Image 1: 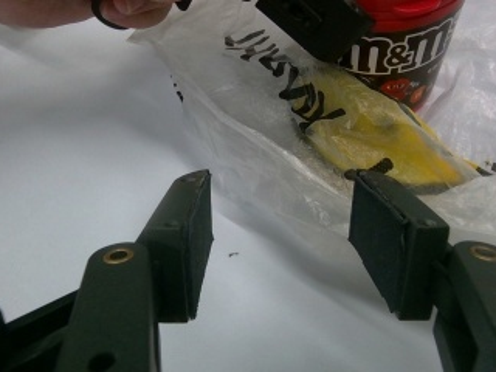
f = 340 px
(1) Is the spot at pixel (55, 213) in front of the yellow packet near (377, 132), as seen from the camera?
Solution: no
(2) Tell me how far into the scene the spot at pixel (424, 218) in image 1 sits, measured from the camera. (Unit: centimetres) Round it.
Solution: roughly 7 cm
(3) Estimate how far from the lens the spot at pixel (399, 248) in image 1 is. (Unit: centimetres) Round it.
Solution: roughly 7 cm
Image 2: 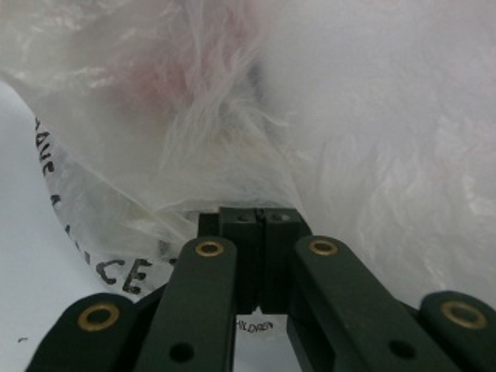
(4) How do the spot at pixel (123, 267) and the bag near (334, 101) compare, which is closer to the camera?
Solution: the spot at pixel (123, 267)
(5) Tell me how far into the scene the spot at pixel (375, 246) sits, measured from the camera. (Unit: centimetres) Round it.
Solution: roughly 14 cm
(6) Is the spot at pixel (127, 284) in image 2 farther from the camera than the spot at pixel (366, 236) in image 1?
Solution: yes
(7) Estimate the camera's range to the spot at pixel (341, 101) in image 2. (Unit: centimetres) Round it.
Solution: roughly 19 cm
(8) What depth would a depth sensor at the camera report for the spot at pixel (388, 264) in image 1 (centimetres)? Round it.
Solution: roughly 8 cm
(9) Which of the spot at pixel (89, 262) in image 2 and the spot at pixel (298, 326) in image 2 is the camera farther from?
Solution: the spot at pixel (89, 262) in image 2
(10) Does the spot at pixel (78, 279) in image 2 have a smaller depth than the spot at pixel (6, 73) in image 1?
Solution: yes
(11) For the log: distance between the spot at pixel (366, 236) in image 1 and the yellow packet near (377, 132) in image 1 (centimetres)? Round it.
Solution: roughly 6 cm
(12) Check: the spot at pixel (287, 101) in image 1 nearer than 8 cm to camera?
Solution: no
